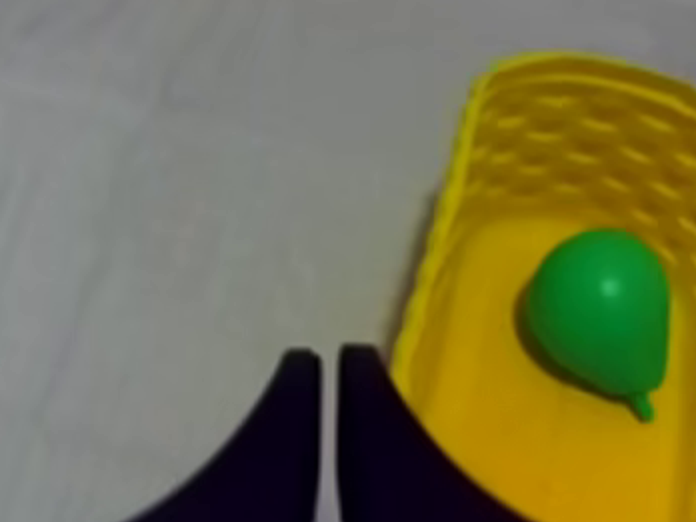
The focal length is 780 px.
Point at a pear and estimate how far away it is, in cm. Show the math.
Position in the image: (601, 307)
Opposite edges: (574, 377), (648, 249)
Size in the image = sqrt((648 - 574)^2 + (377 - 249)^2) = 148 px
Real size: about 6.6 cm
Depth = focal length * real size / size in the image = 780 * 6.6 / 148 = 34.8 cm
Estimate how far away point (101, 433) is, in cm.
28.9
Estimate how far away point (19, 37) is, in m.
0.393
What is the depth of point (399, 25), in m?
0.452
